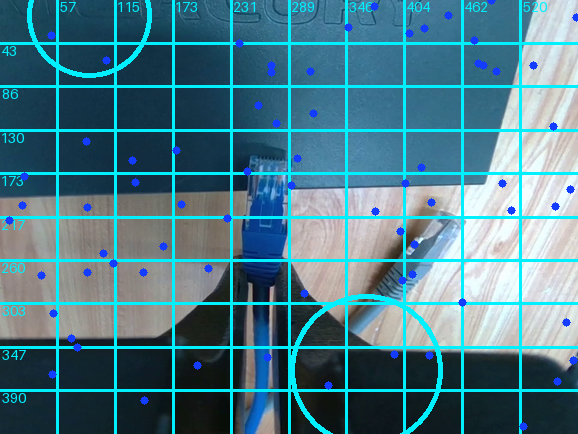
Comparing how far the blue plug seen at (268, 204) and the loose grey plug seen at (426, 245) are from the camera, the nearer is the blue plug.
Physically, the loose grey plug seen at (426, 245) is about 42 millimeters in length.
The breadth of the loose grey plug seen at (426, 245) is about 11 millimeters.
